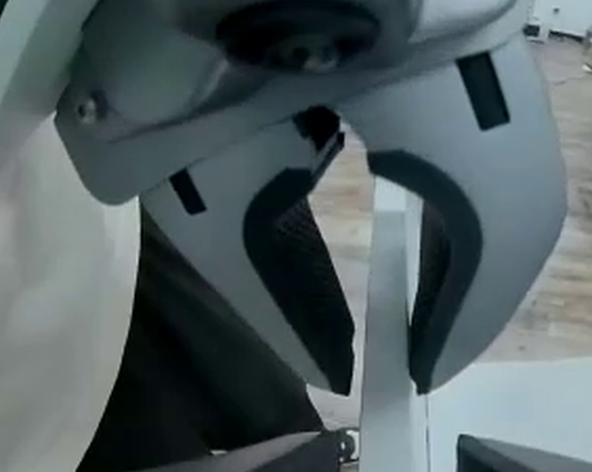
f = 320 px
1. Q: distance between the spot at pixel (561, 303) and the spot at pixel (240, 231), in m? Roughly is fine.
1.20 m
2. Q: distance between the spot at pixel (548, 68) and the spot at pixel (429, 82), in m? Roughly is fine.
3.73 m
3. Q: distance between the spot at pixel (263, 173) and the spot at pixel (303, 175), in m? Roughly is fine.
0.01 m
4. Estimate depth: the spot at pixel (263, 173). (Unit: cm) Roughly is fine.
9 cm
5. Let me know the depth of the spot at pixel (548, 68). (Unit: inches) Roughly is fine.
94 in
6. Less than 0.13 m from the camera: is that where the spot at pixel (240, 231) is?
Yes
